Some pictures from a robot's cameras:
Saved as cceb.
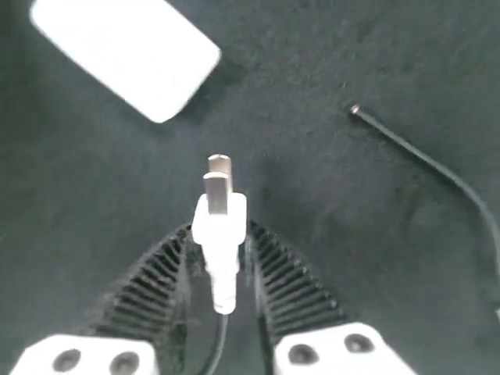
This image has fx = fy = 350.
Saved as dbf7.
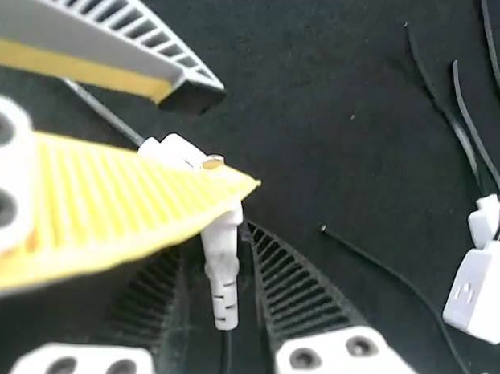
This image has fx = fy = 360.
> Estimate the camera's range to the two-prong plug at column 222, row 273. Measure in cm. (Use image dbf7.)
Roughly 11.7 cm.
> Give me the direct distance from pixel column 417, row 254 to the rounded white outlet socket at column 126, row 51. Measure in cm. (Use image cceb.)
About 14.8 cm, straight-line.
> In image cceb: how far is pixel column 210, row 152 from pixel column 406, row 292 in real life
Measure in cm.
Roughly 11.5 cm in a straight line.
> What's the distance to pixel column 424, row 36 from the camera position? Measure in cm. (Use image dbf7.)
Pixel column 424, row 36 sits about 25.8 cm away.
